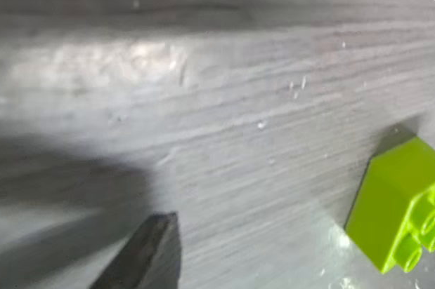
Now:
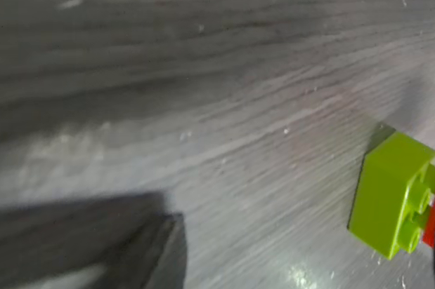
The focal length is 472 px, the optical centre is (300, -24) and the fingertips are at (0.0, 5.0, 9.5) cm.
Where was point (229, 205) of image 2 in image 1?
[181, 194]
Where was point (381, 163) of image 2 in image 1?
[388, 172]
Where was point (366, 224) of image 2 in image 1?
[362, 231]
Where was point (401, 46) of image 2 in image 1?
[428, 47]
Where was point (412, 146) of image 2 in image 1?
[428, 158]
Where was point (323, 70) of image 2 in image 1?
[315, 64]
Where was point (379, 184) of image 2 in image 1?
[381, 194]
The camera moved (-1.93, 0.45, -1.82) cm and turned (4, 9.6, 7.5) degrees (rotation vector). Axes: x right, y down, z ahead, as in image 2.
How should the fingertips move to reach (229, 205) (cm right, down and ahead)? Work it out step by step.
Match in image 1: (181, 194)
Lens distortion: small
Without the rotation = (181, 194) rotated by (-4, -9.6, -7.5) degrees = (122, 270)
Shift in x = 122 - 229 = -107 px
Pixels from centre = 122 - 300 = -178 px
Depth = (focal length * move right - pixels from centre * move ahead) / shift = (472 * (-1.93) - (-178) * (-1.82)) / (-107) = (-910.96 - 323.96) / (-107) = -1234.92 / (-107) = 11.5 cm
Right of the camera ≈ -1.7 cm
Down from the camera ≈ 5.3 cm
Offset = (right, down, depth) - fingertips = (-1.7, 5.3, 11.5) - (0.0, 5.0, 9.5) = (-1.7, 0.3, 2.0) cm
Would closing now pinch that exact spot? no
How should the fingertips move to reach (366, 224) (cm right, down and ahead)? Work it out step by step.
Match in image 1: (362, 231)
Lens distortion: small
Without the rotation = (362, 231) rotated by (-4, -9.6, -7.5) degrees = (319, 266)
Shift in x = 319 - 366 = -47 px
Pixels from centre = 319 - 300 = 19 px
Depth = (focal length * move right - pixels from centre * move ahead) / shift = (472 * (-1.93) - 19 * (-1.82)) / (-47) = (-910.96 - (-34.58)) / (-47) = -876.38 / (-47) = 18.6 cm
Right of the camera ≈ 2.6 cm
Down from the camera ≈ 9.2 cm
Offset = (right, down, depth) - fingertips = (2.6, 9.2, 18.6) - (0.0, 5.0, 9.5) = (2.6, 4.2, 9.1) cm
Would closing now pinch that exact spot? no
